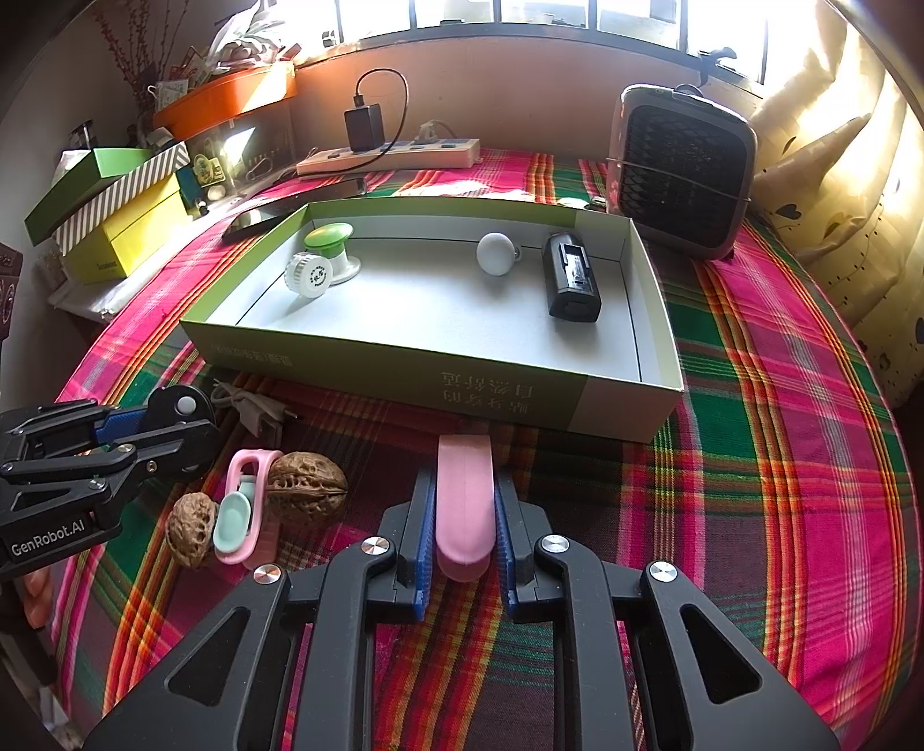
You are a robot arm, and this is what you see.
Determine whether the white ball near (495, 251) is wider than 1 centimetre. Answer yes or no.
Yes
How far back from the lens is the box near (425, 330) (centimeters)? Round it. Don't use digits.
Eighteen centimetres
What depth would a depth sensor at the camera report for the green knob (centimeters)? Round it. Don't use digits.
Nineteen centimetres
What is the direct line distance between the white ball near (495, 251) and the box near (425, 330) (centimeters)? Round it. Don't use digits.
Six centimetres
